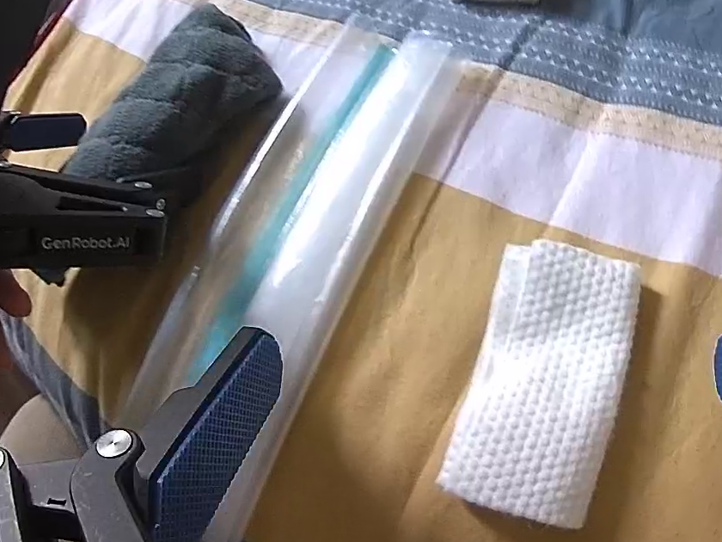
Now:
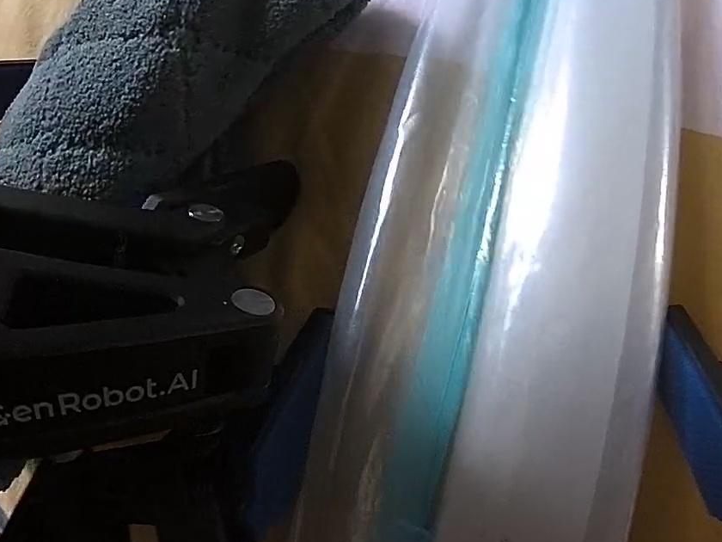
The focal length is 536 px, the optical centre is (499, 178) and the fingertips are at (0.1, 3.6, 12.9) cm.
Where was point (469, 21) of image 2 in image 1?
[312, 112]
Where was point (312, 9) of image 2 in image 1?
[242, 100]
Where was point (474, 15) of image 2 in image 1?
[315, 109]
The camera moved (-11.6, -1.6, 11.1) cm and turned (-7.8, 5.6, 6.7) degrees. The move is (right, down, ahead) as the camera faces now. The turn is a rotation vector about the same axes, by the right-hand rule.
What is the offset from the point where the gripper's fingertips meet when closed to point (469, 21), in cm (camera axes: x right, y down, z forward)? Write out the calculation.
In image 1: (312, 112)
Lens distortion: too large to triangulate
Estimated depth: about 12.4 cm
Right of the camera = (x - centre x) * depth / focal length = (469 - 499) * 12.4 / 536 = -0.7 cm
Down from the camera = (y - centre y) * depth / focal length = (21 - 178) * 12.4 / 536 = -3.6 cm
From the fingertips = (right, down, depth) - fingertips = (-0.7, -3.6, 12.4) - (0.1, 3.6, 12.9) = (-0.8, -7.2, -0.5) cm
Is that point where the fingertips would close? no
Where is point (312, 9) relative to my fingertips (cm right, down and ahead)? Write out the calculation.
In image 1: (242, 100)
Lens distortion: too large to triangulate
Estimated depth: about 11.3 cm
Right of the camera: about -4.3 cm
Down from the camera: about -3.9 cm
From the fingertips = (right, down, depth) - fingertips = (-4.3, -3.9, 11.3) - (0.1, 3.6, 12.9) = (-4.4, -7.5, -1.6) cm
Is that point where the fingertips would close? no
